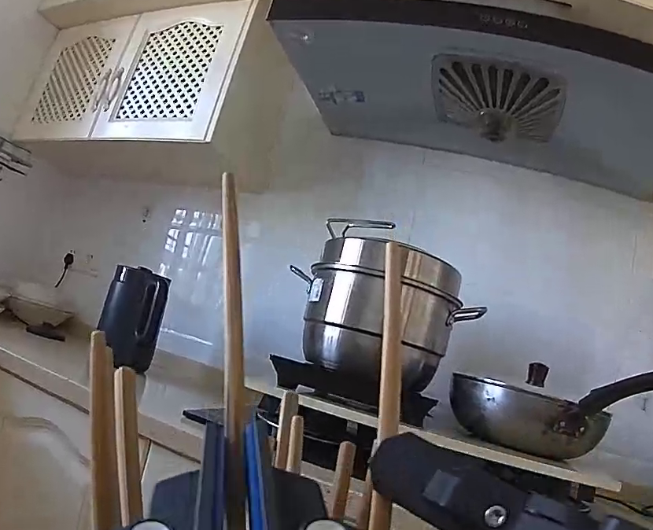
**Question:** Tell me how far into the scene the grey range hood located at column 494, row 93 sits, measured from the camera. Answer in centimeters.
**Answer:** That's 95.7 centimeters.

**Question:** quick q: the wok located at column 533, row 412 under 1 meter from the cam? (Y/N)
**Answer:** Y

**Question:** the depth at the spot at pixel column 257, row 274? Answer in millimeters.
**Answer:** The spot at pixel column 257, row 274 sits about 1308 millimeters away.

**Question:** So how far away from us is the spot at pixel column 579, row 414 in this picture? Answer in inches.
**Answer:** I'd estimate 24.9 inches.

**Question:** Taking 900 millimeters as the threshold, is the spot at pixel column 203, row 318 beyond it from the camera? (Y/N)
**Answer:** Y

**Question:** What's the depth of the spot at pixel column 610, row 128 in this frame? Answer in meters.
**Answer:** About 0.886 meters.

